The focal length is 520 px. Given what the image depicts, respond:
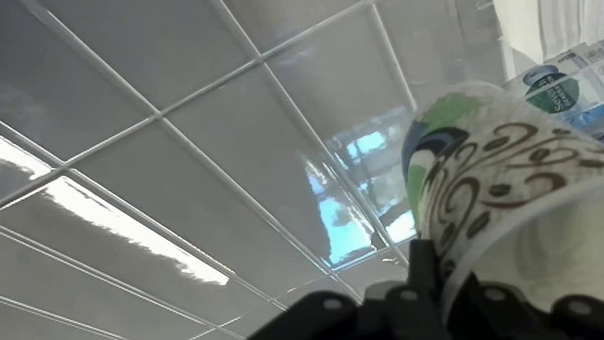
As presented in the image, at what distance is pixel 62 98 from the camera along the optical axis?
1.430ft

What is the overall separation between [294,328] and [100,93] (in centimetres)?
38.3

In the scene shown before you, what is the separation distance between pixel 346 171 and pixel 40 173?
304 millimetres

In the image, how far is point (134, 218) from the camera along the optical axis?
0.563m

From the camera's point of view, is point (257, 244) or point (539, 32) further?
point (257, 244)

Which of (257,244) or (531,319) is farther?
(257,244)

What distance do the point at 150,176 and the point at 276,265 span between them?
242 millimetres

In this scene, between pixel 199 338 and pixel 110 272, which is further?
pixel 199 338

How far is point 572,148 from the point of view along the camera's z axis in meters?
0.147

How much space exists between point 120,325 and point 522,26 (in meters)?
0.624

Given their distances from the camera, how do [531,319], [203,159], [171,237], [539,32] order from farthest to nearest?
[171,237], [203,159], [539,32], [531,319]

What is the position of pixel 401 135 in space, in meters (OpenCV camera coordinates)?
(0.109, -0.038, 0.569)

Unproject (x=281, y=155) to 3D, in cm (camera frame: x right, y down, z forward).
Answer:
(-2.1, -1.5, 54.6)

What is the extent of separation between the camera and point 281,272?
2.336 feet

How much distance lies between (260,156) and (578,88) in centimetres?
30.4

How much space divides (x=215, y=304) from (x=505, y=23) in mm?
538

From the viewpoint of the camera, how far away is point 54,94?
17.00 inches

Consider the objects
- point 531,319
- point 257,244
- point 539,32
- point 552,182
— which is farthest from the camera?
point 257,244

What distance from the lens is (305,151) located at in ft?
1.808

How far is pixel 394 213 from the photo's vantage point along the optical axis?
2.212 ft

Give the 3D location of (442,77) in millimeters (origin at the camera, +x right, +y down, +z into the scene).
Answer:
(140, -92, 517)

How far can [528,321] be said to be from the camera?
0.352 ft

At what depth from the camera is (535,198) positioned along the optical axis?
5.27 inches
